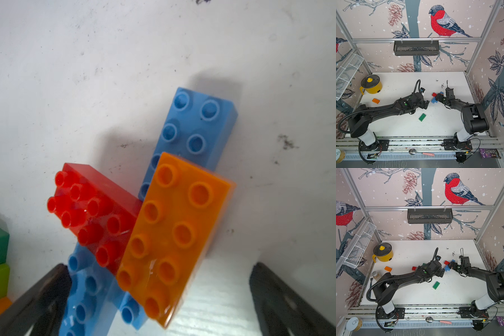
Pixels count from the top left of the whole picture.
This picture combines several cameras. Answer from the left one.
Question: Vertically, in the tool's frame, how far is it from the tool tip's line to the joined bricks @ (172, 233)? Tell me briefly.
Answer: The joined bricks @ (172, 233) is 29 mm up.

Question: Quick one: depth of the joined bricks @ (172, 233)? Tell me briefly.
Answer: It's roughly 80 mm from the lens.

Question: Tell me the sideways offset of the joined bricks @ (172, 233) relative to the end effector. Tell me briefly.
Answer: About 5 mm to the right, I think.

